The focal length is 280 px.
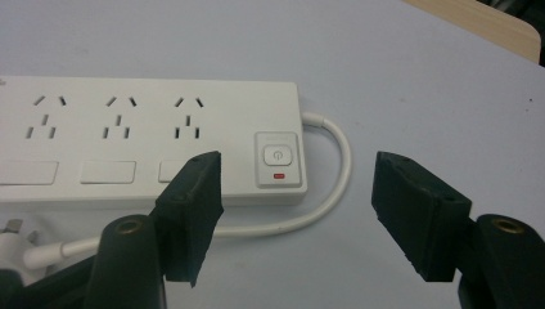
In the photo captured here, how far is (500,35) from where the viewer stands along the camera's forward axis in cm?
32.9

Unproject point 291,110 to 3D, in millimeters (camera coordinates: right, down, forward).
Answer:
(14, -31, 198)

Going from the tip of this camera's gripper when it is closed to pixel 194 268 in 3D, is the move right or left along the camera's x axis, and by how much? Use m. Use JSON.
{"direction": "left", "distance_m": 0.029}

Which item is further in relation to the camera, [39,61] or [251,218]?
[39,61]

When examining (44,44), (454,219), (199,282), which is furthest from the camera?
(44,44)

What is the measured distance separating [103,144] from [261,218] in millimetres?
111

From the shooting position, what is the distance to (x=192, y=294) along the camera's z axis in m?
0.167

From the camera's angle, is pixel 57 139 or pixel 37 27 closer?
pixel 57 139

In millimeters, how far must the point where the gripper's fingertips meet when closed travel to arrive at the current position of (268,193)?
64

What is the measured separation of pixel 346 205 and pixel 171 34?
0.206 meters

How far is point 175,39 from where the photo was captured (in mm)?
244

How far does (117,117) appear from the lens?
0.595 feet

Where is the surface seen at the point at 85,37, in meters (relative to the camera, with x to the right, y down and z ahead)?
(-0.157, -0.098, 0.234)

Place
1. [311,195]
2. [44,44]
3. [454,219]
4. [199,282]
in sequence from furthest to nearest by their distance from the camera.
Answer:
[44,44] → [311,195] → [199,282] → [454,219]

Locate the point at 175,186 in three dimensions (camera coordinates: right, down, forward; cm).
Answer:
(-2.7, 0.9, 7.7)

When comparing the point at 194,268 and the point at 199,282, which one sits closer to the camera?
the point at 194,268

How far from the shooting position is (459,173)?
22.1cm

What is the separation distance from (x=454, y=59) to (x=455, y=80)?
0.025m

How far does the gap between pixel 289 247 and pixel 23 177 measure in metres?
0.164

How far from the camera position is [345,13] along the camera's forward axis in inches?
10.98

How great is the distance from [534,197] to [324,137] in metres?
0.173

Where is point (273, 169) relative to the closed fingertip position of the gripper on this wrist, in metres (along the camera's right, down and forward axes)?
(-0.008, 0.003, 0.065)

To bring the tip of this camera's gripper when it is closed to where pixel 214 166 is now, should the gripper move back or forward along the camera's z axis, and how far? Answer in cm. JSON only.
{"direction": "back", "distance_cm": 2.2}

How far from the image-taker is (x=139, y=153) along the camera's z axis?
0.173 metres

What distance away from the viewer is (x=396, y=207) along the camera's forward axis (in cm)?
8.6

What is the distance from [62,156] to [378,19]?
0.962 feet

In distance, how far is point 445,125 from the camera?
0.237 meters
